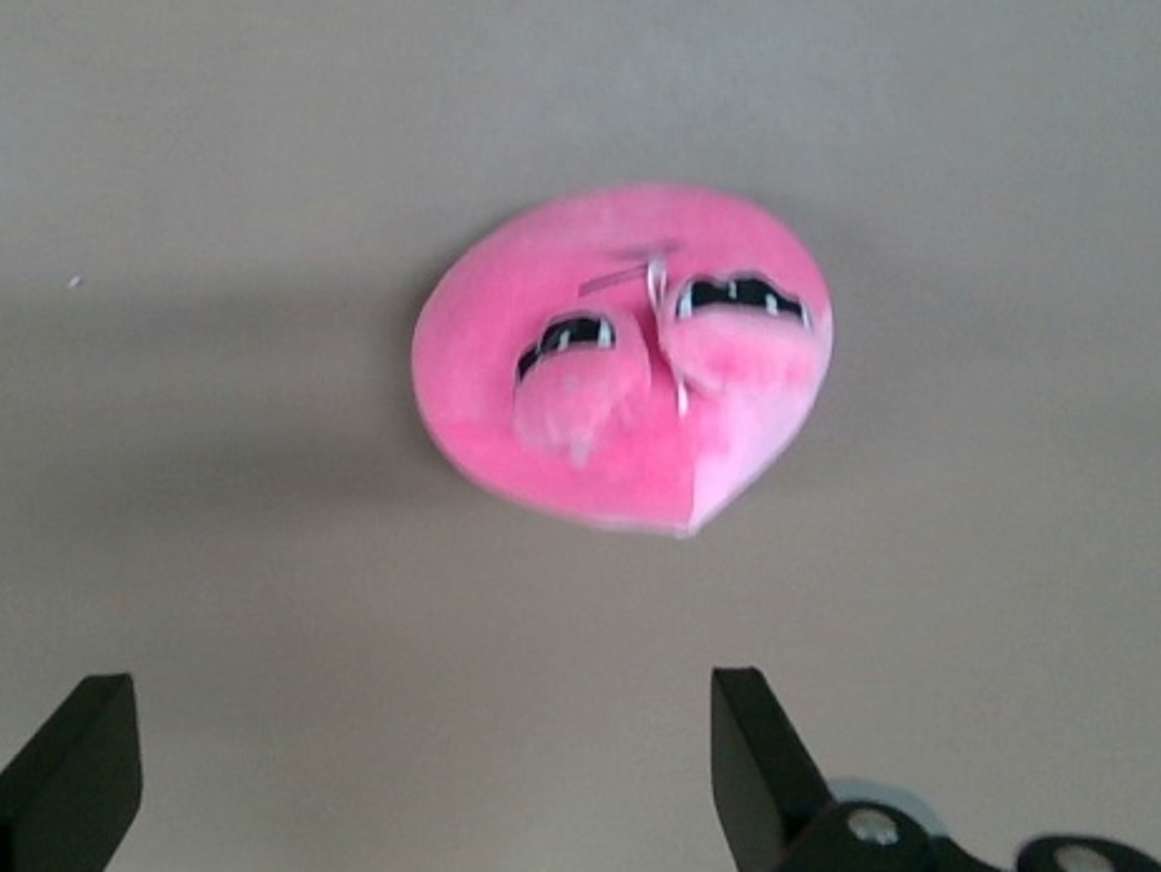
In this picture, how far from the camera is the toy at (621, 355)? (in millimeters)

Depth: 327 millimeters.

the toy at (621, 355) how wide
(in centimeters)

About 16.5 centimeters.

